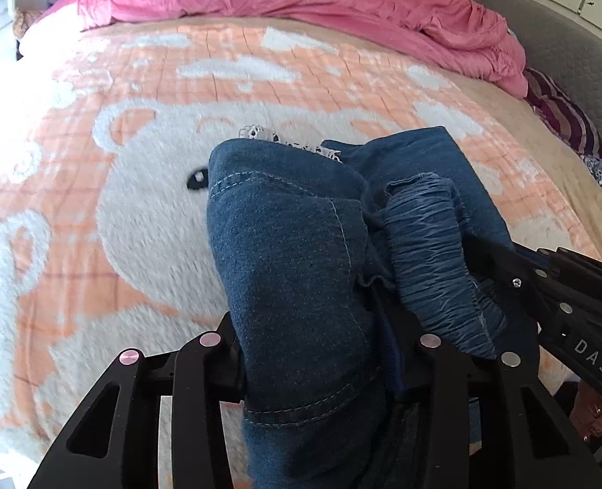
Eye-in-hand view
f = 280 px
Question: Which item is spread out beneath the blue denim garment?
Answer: An orange and white patterned blanket

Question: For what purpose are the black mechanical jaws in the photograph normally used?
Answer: Gripping and holding objects

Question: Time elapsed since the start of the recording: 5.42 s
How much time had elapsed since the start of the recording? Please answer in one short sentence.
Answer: The elapsed time was 5.42 s.

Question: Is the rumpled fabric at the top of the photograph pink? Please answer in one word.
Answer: Yes

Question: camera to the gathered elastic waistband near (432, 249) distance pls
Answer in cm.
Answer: The picture puts the gathered elastic waistband near (432, 249) at a depth of 10.9cm.

